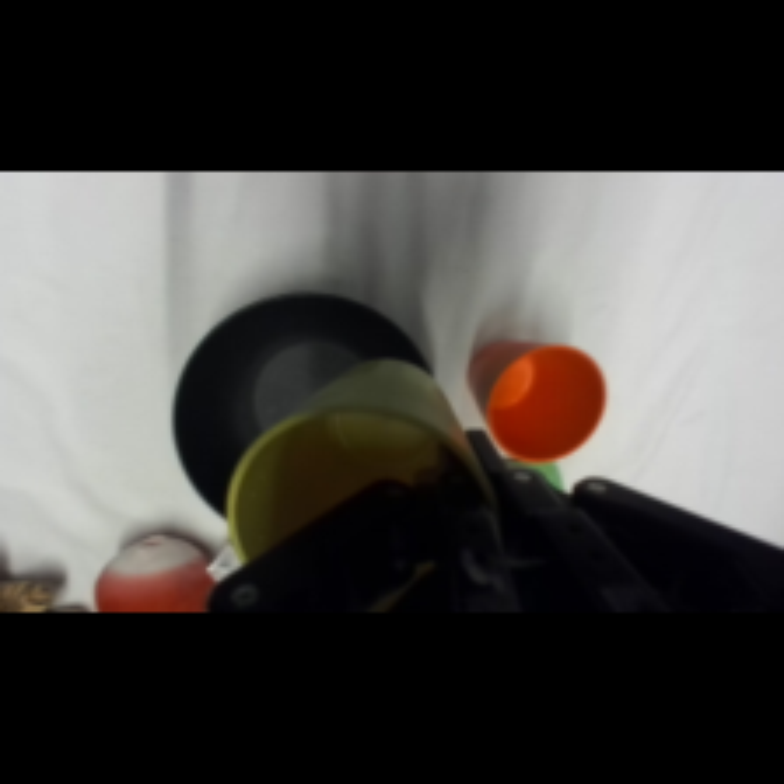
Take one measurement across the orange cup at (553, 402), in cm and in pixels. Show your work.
Actual size ≈ 8.4 cm
Edge pixels: (477, 402), (603, 402)
Size in pixels = 603 − 477 = 126 px
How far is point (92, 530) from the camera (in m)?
0.347
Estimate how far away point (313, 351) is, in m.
0.321
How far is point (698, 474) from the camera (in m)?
0.402
